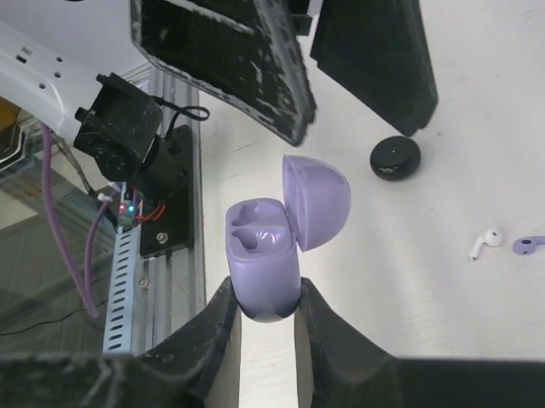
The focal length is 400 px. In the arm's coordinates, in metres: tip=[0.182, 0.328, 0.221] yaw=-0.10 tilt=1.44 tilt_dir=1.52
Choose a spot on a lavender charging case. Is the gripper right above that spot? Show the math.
Lavender charging case: pixel (266, 231)
Where the gripper would land: (270, 286)
Error right in the picture ≈ 0.014 m
Error up in the picture ≈ -0.002 m
Picture right, in the arm's axes = (cos(yaw), sin(yaw)) = (cos(-0.10), sin(-0.10)) = (0.995, -0.100)
Picture up, in the arm's axes = (-sin(yaw), cos(yaw)) = (0.100, 0.995)
Move = error right × picture right + error up × picture up = 0.014 × (0.995, -0.100) + (-0.002) × (0.100, 0.995) = (0.014, -0.003) m
Target = tip + move = (0.182, 0.328) + (0.014, -0.003) = (0.196, 0.325) m
Distance to move = √(0.014² + (-0.003)²) = 0.014 m
Lined up (within 0.02 m)? 0.014 < 0.02, so yes
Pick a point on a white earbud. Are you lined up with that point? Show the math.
White earbud: pixel (491, 237)
Where the gripper would land: (270, 286)
Error right in the picture ≈ 0.118 m
Error up in the picture ≈ 0.106 m
Picture right, in the arm's axes = (cos(yaw), sin(yaw)) = (cos(-0.10), sin(-0.10)) = (0.995, -0.100)
Picture up, in the arm's axes = (-sin(yaw), cos(yaw)) = (0.100, 0.995)
Move = error right × picture right + error up × picture up = 0.118 × (0.995, -0.100) + 0.106 × (0.100, 0.995) = (0.128, 0.094) m
Target = tip + move = (0.182, 0.328) + (0.128, 0.094) = (0.310, 0.422) m
Distance to move = √(0.128² + 0.094²) = 0.159 m
Lined up (within 0.02 m)? 0.159 ≥ 0.02, so no
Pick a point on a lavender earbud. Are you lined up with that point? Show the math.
Lavender earbud: pixel (526, 246)
Where the gripper would land: (270, 286)
Error right in the picture ≈ 0.139 m
Error up in the picture ≈ 0.091 m
Picture right, in the arm's axes = (cos(yaw), sin(yaw)) = (cos(-0.10), sin(-0.10)) = (0.995, -0.100)
Picture up, in the arm's axes = (-sin(yaw), cos(yaw)) = (0.100, 0.995)
Move = error right × picture right + error up × picture up = 0.139 × (0.995, -0.100) + 0.091 × (0.100, 0.995) = (0.147, 0.077) m
Target = tip + move = (0.182, 0.328) + (0.147, 0.077) = (0.329, 0.405) m
Distance to move = √(0.147² + 0.077²) = 0.166 m
Lined up (within 0.02 m)? 0.166 ≥ 0.02, so no
